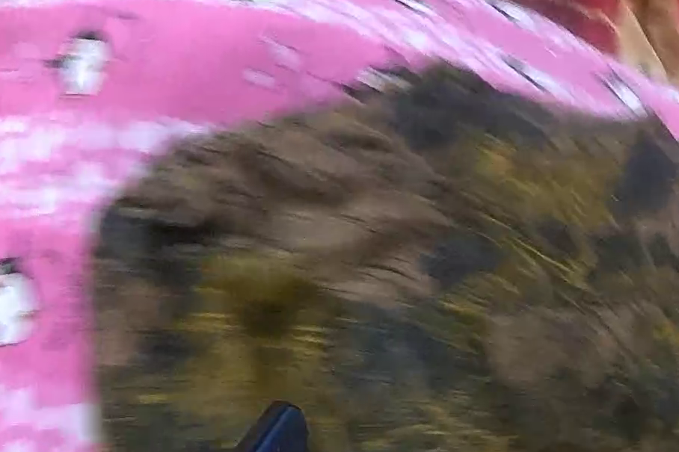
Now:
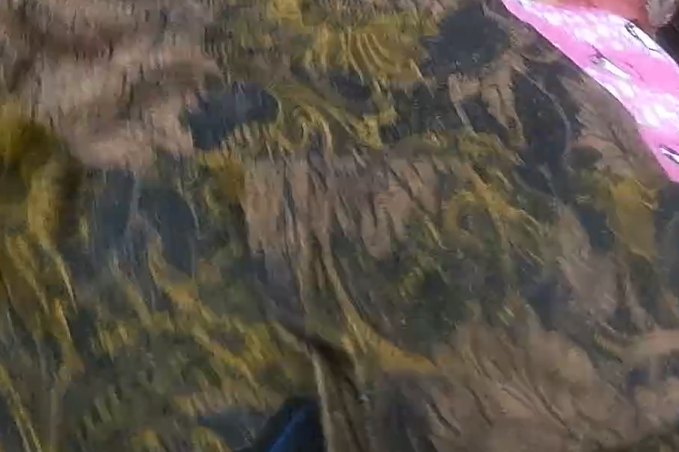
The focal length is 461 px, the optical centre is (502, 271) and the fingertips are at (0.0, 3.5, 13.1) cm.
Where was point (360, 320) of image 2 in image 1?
[574, 434]
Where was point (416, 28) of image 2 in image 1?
[604, 172]
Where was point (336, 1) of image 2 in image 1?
[537, 153]
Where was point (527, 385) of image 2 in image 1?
out of view
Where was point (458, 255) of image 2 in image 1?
[647, 385]
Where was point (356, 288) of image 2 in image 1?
[570, 411]
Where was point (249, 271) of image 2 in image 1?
[491, 397]
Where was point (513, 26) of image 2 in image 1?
out of view
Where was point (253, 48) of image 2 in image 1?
[473, 201]
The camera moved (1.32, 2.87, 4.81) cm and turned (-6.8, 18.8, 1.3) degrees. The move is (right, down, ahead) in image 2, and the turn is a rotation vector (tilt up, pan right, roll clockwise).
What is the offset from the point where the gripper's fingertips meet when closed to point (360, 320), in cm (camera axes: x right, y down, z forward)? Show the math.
Match in image 1: (574, 434)
Lens distortion: too large to triangulate
Depth by eye: about 13.4 cm
Right of the camera: about -4.3 cm
Down from the camera: about 1.5 cm
Offset = (right, down, depth) - fingertips = (-4.3, 1.5, 13.4) - (0.0, 3.5, 13.1) = (-4.3, -2.0, 0.3) cm
Would closing now pinch that exact spot? no
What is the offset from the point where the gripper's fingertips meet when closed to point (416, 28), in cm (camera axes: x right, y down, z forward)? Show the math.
Match in image 1: (604, 172)
Lens distortion: too large to triangulate
Depth by eye: about 18.2 cm
Right of the camera: about -3.8 cm
Down from the camera: about -10.8 cm
Offset = (right, down, depth) - fingertips = (-3.8, -10.8, 18.2) - (0.0, 3.5, 13.1) = (-3.8, -14.3, 5.1) cm
Would closing now pinch that exact spot? no
